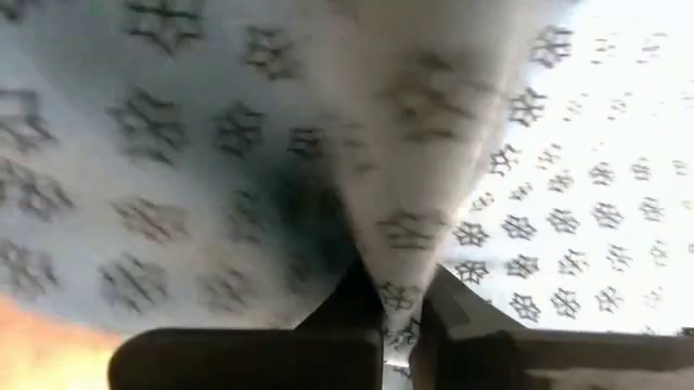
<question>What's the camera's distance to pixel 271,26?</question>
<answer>6.8 centimetres</answer>
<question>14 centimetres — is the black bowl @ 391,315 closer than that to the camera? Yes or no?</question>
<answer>can't see any black bowl</answer>
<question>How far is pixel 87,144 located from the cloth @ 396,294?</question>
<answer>7.1 centimetres</answer>
